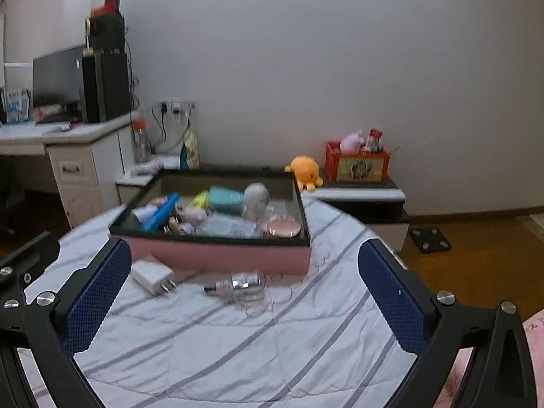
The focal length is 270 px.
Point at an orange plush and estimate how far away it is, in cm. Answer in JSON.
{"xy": [303, 170], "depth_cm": 125.5}
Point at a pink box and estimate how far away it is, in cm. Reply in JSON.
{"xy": [213, 254], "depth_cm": 33.8}
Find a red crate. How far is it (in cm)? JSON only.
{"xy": [356, 166], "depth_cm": 130.0}
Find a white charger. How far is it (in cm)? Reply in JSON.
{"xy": [154, 276], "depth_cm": 30.6}
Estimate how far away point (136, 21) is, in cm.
137.2
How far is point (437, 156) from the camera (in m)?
1.433
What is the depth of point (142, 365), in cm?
19.9
